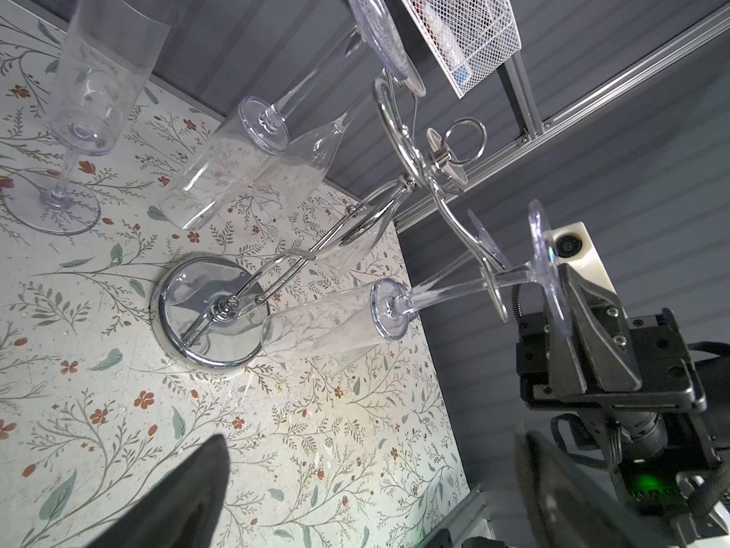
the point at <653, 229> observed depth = 63.1 centimetres
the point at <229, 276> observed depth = 43.0 centimetres
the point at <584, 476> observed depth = 7.1 centimetres
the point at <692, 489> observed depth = 23.8 centimetres
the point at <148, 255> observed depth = 37.5 centimetres
